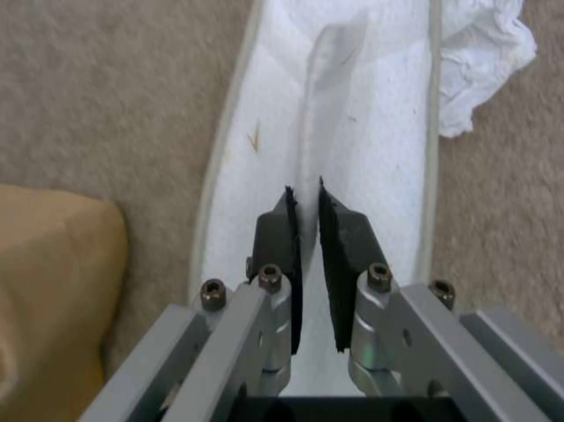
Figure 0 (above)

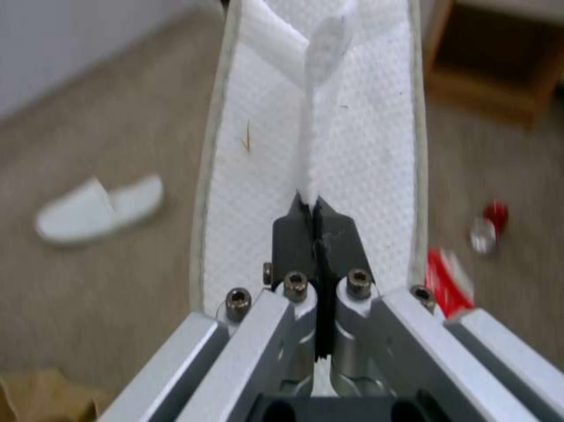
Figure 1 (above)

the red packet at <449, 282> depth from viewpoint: 57.7 cm
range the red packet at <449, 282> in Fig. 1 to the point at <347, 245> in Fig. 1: 57.6 cm
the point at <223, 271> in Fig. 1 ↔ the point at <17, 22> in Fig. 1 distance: 99.5 cm
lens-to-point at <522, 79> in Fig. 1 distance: 102.3 cm
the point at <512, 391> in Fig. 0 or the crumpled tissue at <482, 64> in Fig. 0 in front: the point at <512, 391> in Fig. 0
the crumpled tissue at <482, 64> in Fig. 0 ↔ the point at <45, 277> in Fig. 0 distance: 20.5 cm
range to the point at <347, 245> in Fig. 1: 10.6 cm
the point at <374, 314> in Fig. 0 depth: 8.1 cm
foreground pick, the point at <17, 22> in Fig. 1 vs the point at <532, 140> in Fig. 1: the point at <17, 22> in Fig. 1
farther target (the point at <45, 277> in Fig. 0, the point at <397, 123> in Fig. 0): the point at <397, 123> in Fig. 0
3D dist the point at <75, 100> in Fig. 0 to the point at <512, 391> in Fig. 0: 20.7 cm
